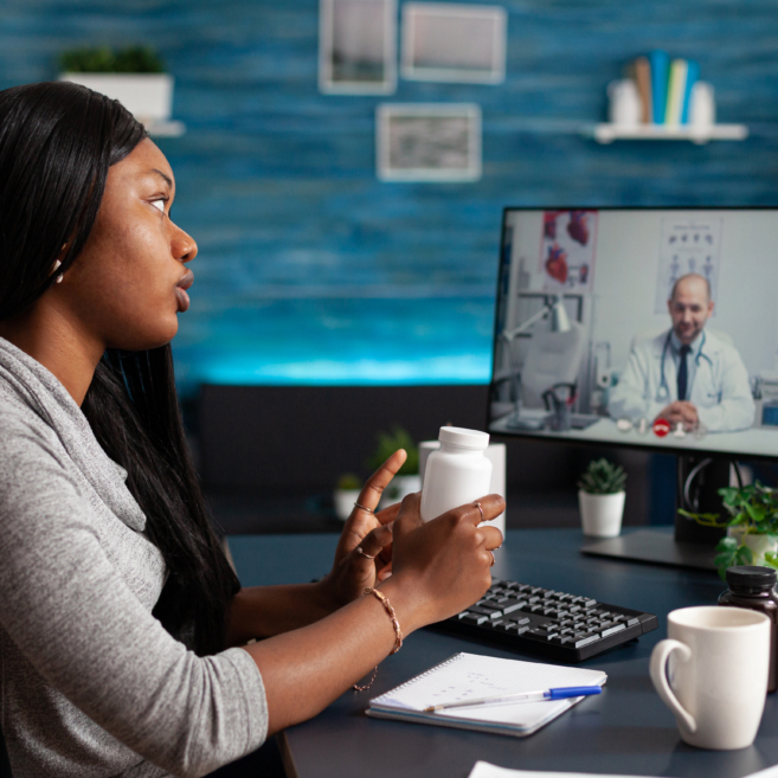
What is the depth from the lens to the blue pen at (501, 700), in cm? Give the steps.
Opposite edges: (423, 709), (601, 689)
Real size across the line of sight ≈ 16.6 cm
Size in pixels = sqrt((601 - 423)^2 + (709 - 689)^2) = 179 px
Focal length ≈ 1030 px
Depth = focal length * real size / size in pixels = 1030 * 16.6 / 179 = 95.5 cm
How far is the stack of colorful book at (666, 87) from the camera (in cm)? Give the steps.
Opposite edges: (659, 49), (659, 125)
Real size across the line of sight ≈ 30.0 cm
Size in pixels = 125 - 49 = 76 px
Depth = focal length * real size / size in pixels = 1030 * 30.0 / 76 = 406.6 cm
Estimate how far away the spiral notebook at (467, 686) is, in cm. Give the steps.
Opposite edges: (366, 713), (606, 675)
Real size across the line of sight ≈ 22.7 cm
Size in pixels = sqrt((606 - 366)^2 + (713 - 675)^2) = 243 px
Depth = focal length * real size / size in pixels = 1030 * 22.7 / 243 = 96.2 cm
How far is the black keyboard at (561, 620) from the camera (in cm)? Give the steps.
Opposite edges: (440, 625), (657, 620)
Real size across the line of sight ≈ 24.2 cm
Size in pixels = sqrt((657 - 440)^2 + (625 - 620)^2) = 217 px
Depth = focal length * real size / size in pixels = 1030 * 24.2 / 217 = 114.9 cm
